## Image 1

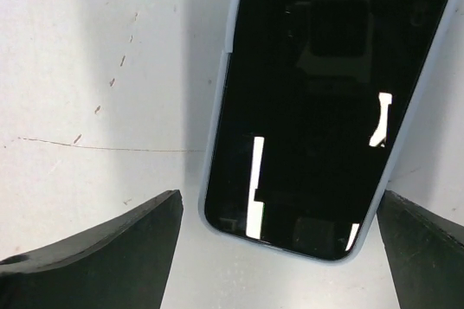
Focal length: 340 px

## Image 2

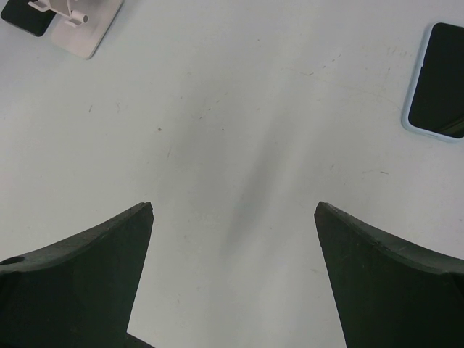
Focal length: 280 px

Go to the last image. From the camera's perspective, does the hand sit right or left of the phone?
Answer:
Left
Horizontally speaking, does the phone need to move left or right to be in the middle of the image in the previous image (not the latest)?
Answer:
Left
